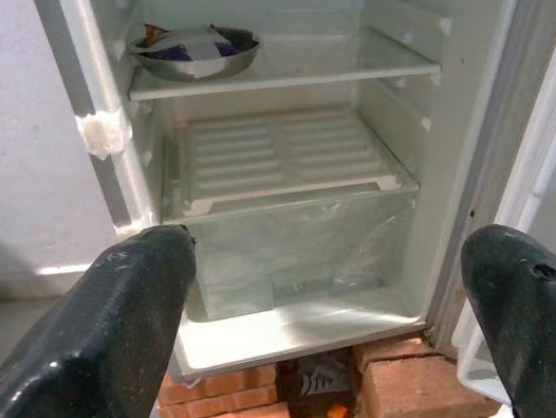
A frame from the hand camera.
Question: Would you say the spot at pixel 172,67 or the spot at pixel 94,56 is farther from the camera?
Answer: The spot at pixel 172,67 is further away.

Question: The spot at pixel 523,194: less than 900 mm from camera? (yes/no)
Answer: yes

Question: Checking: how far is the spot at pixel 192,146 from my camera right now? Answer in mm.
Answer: It's 682 mm away.

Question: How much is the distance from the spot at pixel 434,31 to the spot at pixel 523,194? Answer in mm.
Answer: Approximately 246 mm.

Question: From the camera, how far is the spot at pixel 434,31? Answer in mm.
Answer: The spot at pixel 434,31 sits about 522 mm away.

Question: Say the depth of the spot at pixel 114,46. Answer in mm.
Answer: 440 mm from the camera.

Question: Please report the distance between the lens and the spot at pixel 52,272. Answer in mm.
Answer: Estimated at 1008 mm.

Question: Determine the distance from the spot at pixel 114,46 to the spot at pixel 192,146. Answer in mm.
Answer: roughly 252 mm

